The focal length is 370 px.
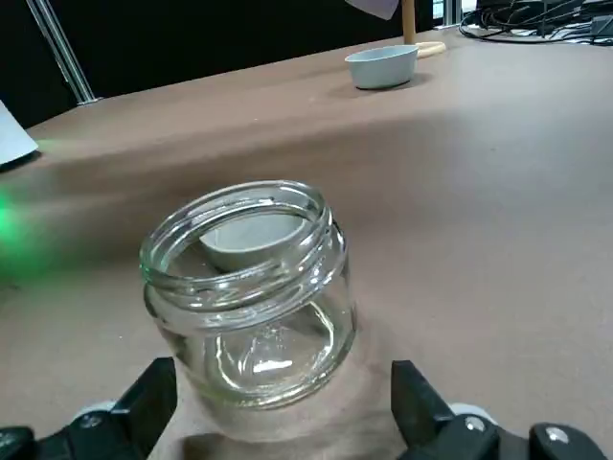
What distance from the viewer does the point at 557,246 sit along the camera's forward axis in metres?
0.20

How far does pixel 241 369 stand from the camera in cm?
16.1

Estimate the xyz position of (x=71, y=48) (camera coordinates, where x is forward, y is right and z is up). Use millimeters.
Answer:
(1060, -681, 529)

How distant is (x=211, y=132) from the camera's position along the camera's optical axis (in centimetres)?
55.2

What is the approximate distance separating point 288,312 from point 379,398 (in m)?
0.05

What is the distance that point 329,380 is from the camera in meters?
0.16

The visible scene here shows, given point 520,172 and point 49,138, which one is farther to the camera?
point 49,138

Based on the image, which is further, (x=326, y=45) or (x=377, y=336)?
(x=326, y=45)

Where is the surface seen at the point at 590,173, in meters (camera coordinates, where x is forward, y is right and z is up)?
(0.263, 0.202, 0.041)

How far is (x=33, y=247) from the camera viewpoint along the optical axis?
32.9 cm

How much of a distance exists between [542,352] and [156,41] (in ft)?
3.96

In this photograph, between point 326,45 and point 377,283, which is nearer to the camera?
point 377,283

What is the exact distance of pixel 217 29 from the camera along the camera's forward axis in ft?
3.43

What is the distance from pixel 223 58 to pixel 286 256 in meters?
1.11

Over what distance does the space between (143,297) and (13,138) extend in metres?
0.54

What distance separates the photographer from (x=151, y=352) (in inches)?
7.62

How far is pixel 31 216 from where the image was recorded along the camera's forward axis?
39.8 cm

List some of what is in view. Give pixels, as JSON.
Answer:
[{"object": "jar", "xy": [260, 335]}]
